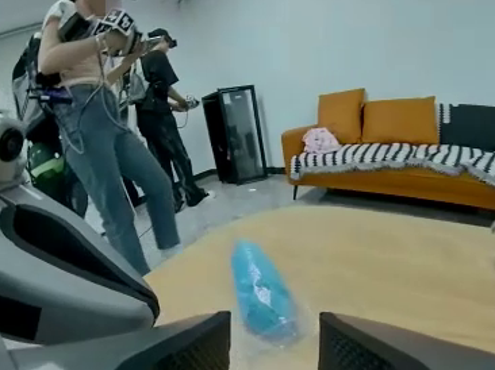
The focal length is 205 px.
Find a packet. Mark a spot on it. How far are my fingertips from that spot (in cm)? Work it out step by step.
Where the fingertips would meet: at (263, 311), depth ~ 10.7 cm
Packet: at (260, 288), depth ~ 18.5 cm
Ahead = object depth - fingertip depth = 18.5 - 10.7 = 7.8 cm
Right of the fingertips ~ -0.7 cm
Down from the fingertips ~ 1.6 cm
Straight-line distance = sqrt(ahead**2 + right**2 + down**2) = sqrt(7.8**2 + (-0.7)**2 + 1.6**2) = 8.0 cm
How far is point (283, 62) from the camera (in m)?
1.741
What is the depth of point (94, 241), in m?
0.098
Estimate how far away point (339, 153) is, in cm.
120.8
